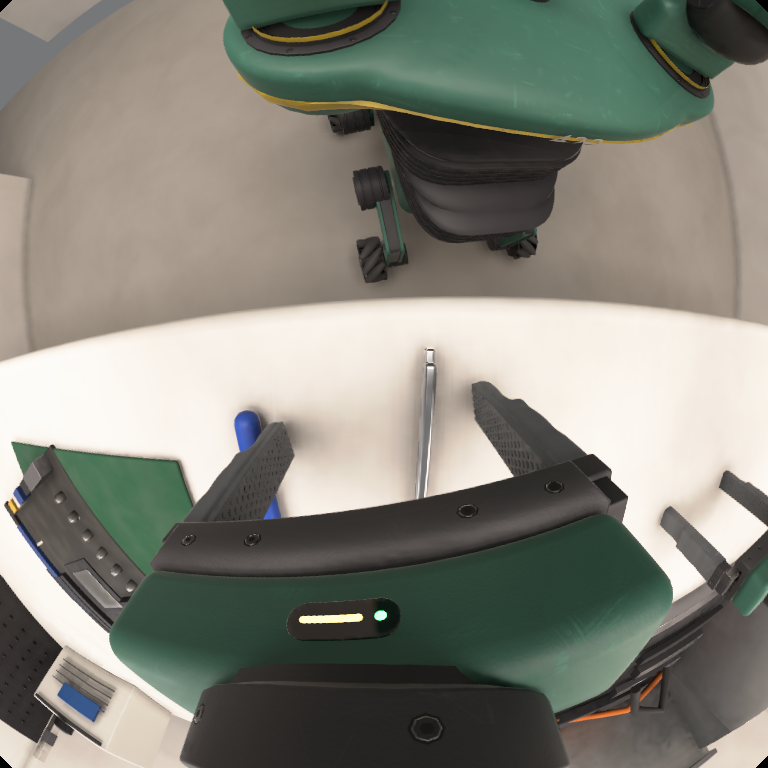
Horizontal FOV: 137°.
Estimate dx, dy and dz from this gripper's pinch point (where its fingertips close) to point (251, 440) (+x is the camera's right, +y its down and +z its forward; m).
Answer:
(-0.078, 0.012, -0.002)

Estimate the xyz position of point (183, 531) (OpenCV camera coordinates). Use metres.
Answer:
(-0.056, 0.041, 0.071)

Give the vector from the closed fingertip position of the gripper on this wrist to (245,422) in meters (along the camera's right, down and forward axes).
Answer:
(-0.080, 0.001, -0.005)

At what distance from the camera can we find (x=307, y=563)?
0.057 meters

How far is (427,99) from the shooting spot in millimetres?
171

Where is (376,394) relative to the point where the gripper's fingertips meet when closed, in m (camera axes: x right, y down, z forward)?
(-0.002, -0.016, 0.007)

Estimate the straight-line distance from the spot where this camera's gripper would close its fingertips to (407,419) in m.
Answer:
0.021

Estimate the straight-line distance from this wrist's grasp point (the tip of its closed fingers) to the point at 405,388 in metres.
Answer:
0.026

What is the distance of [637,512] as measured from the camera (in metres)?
0.228

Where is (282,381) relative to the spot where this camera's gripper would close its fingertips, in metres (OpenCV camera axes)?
(-0.059, -0.023, 0.005)

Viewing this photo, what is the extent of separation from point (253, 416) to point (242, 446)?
0.020 metres

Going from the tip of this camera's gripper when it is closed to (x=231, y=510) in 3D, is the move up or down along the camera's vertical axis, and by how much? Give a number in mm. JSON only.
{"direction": "down", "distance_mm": 26}

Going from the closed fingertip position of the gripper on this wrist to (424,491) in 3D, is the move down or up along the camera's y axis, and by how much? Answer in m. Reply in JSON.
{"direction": "down", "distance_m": 0.044}

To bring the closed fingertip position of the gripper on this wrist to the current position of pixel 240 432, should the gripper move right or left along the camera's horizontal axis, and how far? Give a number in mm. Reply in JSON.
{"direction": "left", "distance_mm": 84}

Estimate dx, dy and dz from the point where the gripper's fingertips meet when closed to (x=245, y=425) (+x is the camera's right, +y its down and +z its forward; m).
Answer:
(-0.080, 0.003, -0.005)

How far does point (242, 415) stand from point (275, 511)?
2.85 inches

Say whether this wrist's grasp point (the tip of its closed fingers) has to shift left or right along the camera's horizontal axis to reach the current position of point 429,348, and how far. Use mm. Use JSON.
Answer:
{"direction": "right", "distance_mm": 27}

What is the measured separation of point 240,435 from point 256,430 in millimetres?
11

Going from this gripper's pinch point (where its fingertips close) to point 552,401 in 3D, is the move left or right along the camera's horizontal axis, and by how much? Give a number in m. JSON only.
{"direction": "right", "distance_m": 0.115}

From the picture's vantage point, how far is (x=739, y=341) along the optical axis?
181 millimetres
